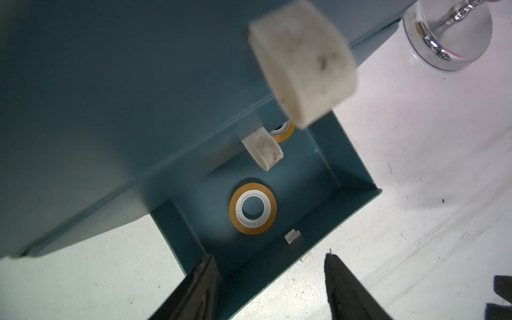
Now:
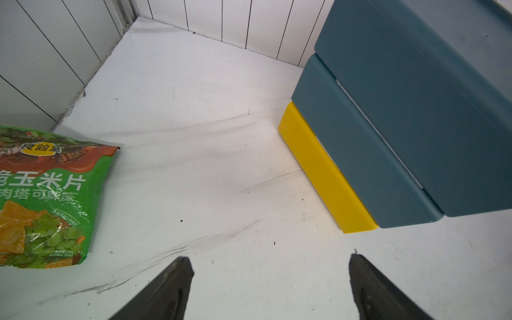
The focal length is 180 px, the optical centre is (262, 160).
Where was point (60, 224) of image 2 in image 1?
out of view
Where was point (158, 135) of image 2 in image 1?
out of view
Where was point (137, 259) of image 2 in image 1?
out of view
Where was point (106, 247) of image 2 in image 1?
out of view
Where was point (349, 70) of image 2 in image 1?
out of view
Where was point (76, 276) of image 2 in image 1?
out of view
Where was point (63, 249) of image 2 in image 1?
out of view
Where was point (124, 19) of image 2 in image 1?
out of view
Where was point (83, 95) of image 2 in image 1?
out of view
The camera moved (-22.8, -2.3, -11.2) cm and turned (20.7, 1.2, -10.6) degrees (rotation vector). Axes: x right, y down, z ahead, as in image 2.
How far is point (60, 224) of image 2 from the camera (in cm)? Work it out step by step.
In image 1: out of view, so can't triangulate
Estimated depth: about 19.0 cm
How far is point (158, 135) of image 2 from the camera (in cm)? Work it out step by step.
In image 1: out of view, so can't triangulate
Estimated depth: about 28.0 cm
